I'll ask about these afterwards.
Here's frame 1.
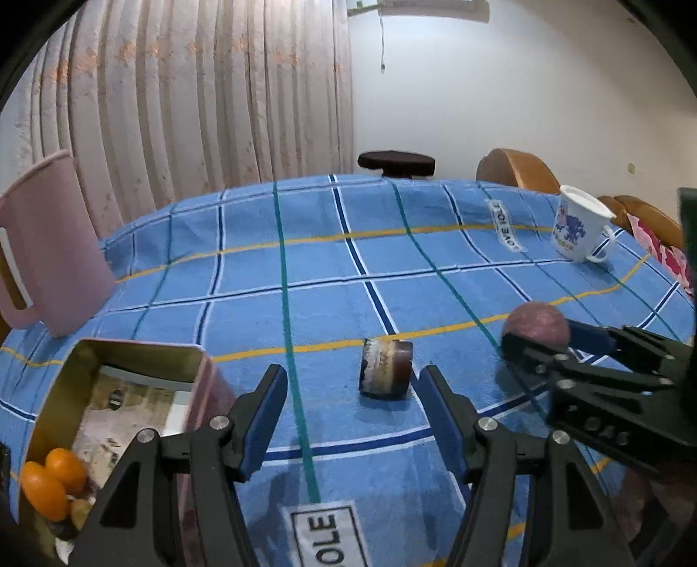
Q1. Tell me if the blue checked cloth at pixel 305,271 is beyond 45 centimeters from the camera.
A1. No.

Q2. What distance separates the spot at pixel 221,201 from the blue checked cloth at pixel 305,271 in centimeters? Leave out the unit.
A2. 16.9

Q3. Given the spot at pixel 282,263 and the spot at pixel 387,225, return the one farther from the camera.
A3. spot at pixel 387,225

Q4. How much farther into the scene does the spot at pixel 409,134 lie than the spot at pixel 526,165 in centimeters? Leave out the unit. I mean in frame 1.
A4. 103.9

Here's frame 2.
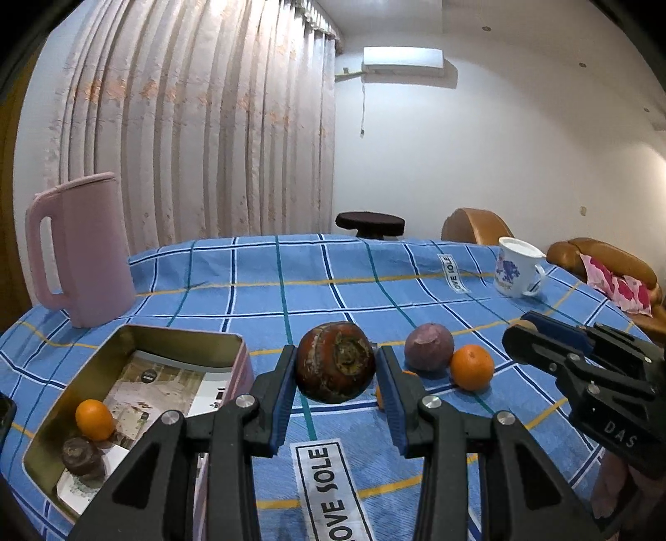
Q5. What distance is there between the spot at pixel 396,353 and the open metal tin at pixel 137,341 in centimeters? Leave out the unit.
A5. 27.8

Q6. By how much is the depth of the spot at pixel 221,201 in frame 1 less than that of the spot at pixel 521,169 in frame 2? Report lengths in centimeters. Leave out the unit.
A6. 155.9

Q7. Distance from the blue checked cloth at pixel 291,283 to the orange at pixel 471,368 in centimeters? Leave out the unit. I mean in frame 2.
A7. 28.5

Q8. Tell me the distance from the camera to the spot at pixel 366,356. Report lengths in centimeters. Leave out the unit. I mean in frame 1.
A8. 15.0

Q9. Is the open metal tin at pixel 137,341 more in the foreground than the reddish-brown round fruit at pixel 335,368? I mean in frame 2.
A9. No.

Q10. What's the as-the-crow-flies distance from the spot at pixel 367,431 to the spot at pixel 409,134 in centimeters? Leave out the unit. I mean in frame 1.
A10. 255.1

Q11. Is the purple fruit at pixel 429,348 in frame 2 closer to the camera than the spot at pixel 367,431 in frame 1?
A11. No.

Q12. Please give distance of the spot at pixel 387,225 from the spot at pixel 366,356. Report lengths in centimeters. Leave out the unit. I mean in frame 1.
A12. 21.5

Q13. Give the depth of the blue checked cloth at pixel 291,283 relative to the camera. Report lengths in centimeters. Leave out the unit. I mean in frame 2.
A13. 39.5

